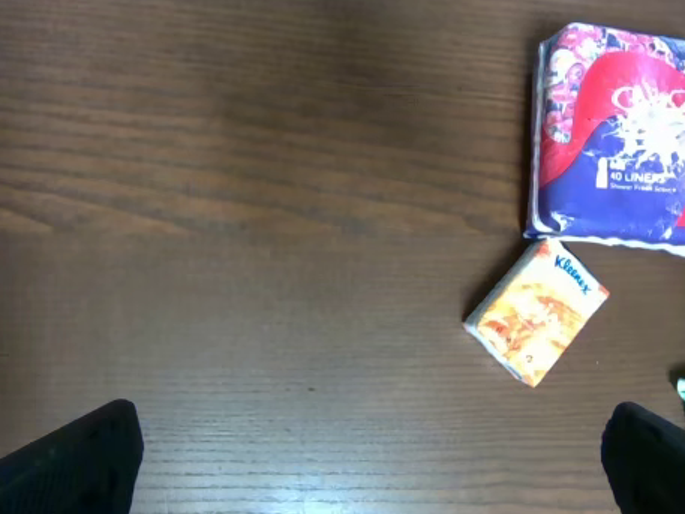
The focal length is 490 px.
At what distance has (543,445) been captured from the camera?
0.299 m

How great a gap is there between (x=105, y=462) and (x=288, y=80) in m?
0.262

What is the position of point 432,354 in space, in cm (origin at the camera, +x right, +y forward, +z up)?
(5.6, 29.8, -6.0)

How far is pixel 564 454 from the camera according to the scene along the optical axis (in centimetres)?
30.0

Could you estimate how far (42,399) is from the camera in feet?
0.904

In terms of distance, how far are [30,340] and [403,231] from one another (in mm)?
221

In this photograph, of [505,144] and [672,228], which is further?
[505,144]

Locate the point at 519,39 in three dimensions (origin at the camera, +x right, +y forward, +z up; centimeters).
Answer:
(12.0, 32.2, 14.7)

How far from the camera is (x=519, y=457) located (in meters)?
0.297

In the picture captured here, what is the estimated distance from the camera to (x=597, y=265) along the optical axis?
312 millimetres

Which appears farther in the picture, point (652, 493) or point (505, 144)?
point (505, 144)

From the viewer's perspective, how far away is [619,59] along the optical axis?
26.4 cm

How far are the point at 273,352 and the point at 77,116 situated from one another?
0.179 metres

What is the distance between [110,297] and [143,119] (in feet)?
0.348

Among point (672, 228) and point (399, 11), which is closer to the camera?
point (672, 228)

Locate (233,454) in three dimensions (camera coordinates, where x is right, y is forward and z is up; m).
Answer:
(-0.062, 0.282, -0.114)

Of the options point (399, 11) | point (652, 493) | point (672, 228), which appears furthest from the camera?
point (399, 11)

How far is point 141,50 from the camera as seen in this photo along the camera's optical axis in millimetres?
297

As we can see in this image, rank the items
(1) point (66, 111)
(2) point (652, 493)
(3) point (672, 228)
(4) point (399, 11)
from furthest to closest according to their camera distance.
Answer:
(4) point (399, 11) > (1) point (66, 111) > (3) point (672, 228) > (2) point (652, 493)

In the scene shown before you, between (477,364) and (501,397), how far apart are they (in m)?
0.026

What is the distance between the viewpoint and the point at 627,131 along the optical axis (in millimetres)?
260

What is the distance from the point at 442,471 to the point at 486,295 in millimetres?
111

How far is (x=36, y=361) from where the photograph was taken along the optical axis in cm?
27.7
